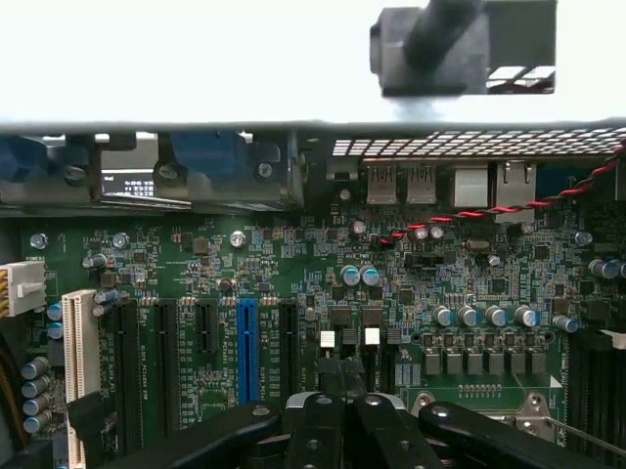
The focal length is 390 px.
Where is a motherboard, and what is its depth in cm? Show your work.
Location: (216, 313)
Endpoints: (29, 344), (584, 313)
Apparent size = sqrt((584 - 29)^2 + (344 - 313)^2) = 556 px
Actual size ≈ 28.1 cm
Depth = focal length * actual size / apparent size = 390 * 28.1 / 556 = 19.7 cm
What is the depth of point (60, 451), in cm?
19.4
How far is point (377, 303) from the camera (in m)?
0.192
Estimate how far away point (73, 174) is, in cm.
8.1
